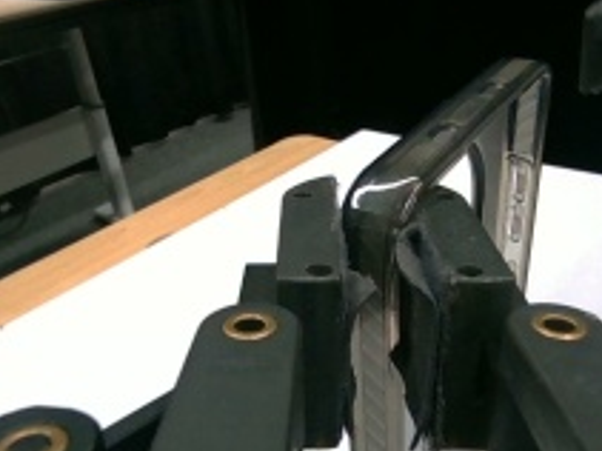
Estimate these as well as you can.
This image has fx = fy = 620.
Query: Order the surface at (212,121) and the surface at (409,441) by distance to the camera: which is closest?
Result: surface at (409,441)
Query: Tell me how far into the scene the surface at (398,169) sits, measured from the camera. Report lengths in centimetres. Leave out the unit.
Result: 10.4
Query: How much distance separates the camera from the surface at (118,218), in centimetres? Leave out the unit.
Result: 194.7
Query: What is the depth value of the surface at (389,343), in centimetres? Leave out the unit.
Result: 9.8
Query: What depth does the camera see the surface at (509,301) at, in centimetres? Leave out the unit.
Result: 8.2
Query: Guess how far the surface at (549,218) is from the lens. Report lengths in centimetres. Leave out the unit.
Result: 45.7
